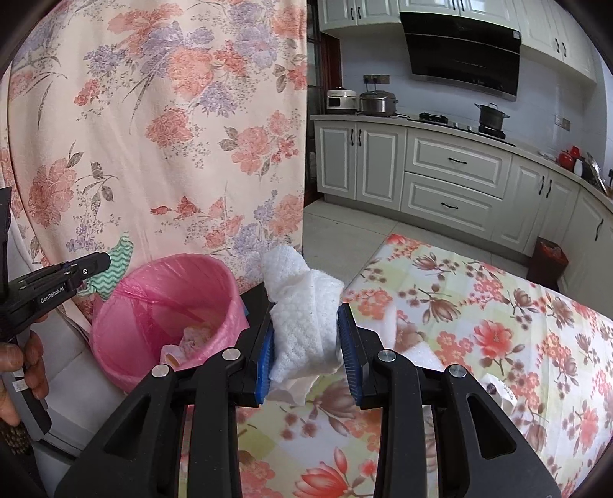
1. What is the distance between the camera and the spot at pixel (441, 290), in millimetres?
Close to 351 millimetres.
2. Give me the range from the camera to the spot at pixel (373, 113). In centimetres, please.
Roughly 149.3 centimetres.
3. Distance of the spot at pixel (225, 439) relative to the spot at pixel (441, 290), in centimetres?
That's roughly 39.6 centimetres.
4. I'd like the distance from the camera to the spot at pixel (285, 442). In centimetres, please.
The depth is 19.3 centimetres.
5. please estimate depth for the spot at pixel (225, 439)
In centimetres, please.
4.1 centimetres or so.
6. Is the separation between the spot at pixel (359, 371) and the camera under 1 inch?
Nope
